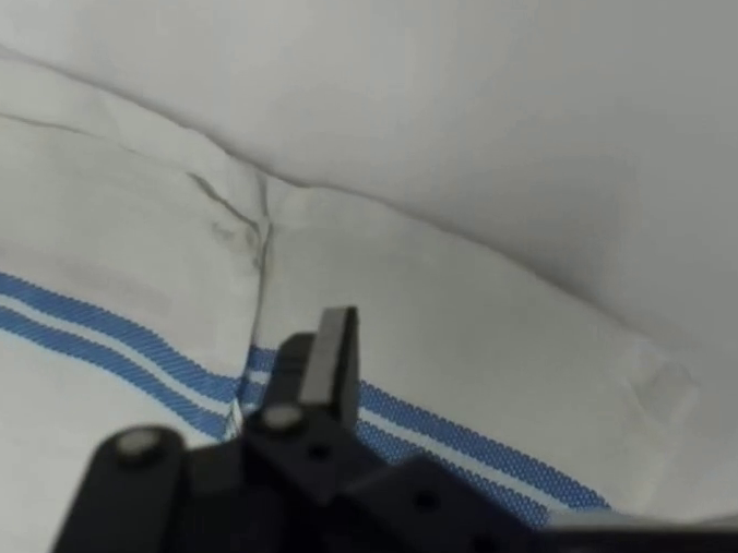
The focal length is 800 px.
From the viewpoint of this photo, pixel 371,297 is 254 mm away.
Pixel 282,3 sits 230 mm from the camera.
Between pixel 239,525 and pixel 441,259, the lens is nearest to pixel 239,525.
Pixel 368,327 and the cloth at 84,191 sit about 106 mm from each other.
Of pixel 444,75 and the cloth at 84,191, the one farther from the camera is the cloth at 84,191.
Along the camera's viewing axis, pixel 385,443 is 272 mm out.
